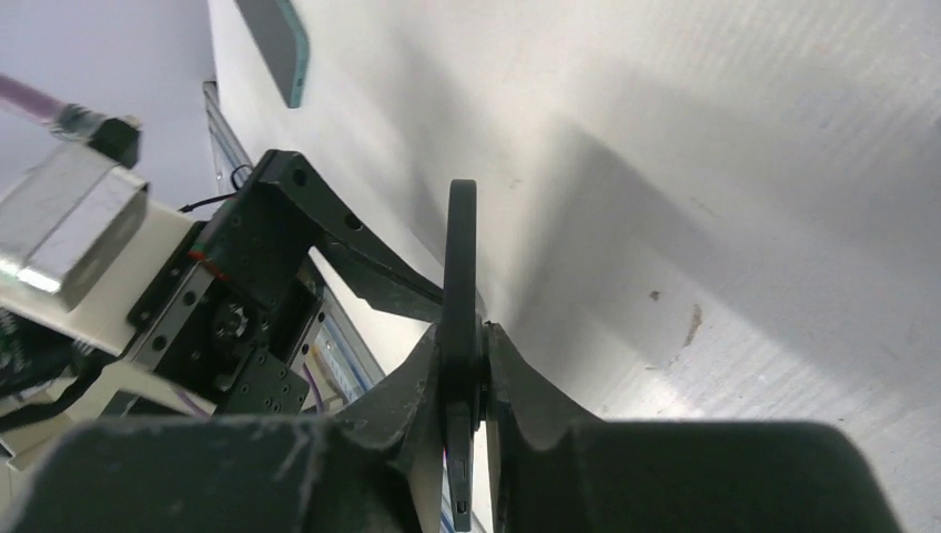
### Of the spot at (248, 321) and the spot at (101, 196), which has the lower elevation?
The spot at (248, 321) is lower.

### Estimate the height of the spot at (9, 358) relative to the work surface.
It's 0.192 metres up.

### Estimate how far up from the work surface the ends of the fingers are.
The drop is 0.066 metres.

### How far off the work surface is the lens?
It's 0.144 metres up.

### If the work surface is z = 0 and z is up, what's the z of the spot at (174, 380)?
Its height is 0.142 metres.

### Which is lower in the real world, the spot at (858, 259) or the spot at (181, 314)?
The spot at (858, 259) is lower.

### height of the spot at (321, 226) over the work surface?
It's 0.068 metres up.

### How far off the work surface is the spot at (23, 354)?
Its height is 0.188 metres.

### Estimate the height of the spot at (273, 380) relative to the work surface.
Its height is 0.103 metres.

